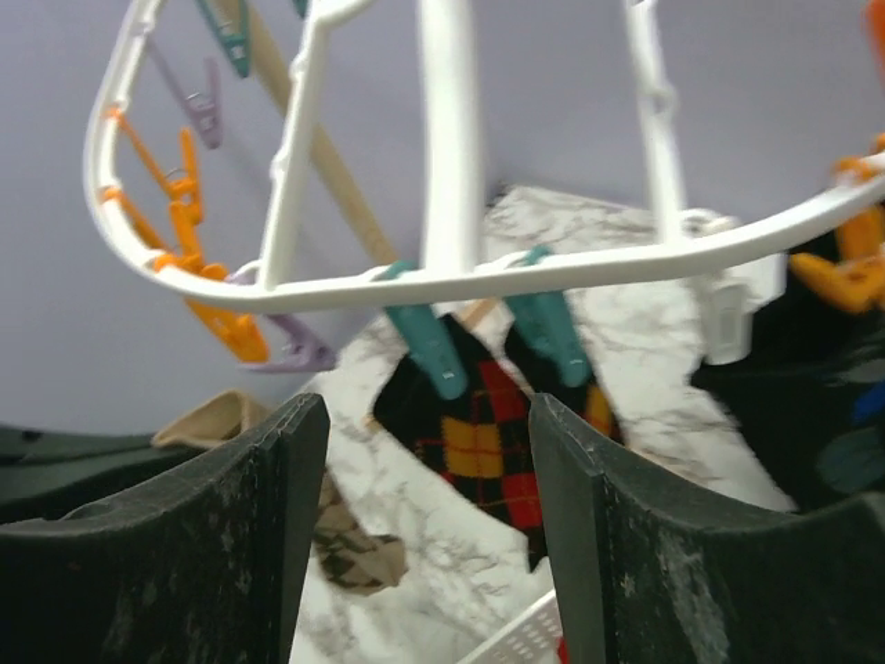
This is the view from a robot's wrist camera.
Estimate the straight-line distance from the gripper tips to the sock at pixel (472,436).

About 11.5 cm.

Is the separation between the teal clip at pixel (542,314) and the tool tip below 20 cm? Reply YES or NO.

YES.

